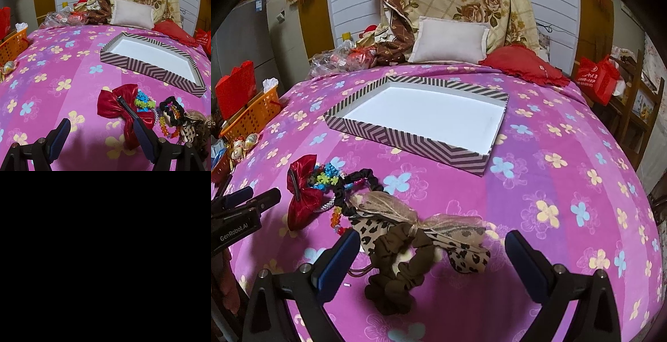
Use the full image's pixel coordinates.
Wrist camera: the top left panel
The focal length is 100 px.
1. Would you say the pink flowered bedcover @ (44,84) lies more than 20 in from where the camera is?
no
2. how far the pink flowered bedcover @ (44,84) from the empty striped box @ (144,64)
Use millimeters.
It comes to 255 mm.
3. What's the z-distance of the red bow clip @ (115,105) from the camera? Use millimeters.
Looks like 157 mm.
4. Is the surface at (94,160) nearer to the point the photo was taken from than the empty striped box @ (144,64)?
yes
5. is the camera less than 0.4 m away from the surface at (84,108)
yes
